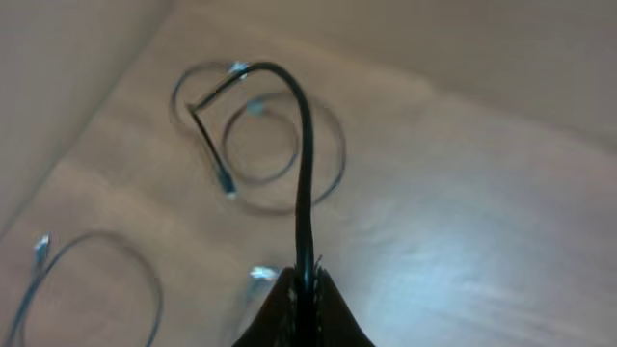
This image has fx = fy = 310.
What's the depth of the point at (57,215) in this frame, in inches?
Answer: It's about 19.4 in away.
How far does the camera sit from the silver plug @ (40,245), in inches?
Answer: About 18.9 in from the camera.
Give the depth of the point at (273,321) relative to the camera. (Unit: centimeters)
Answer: Maybe 6.2 cm.
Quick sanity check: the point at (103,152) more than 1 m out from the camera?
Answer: No.
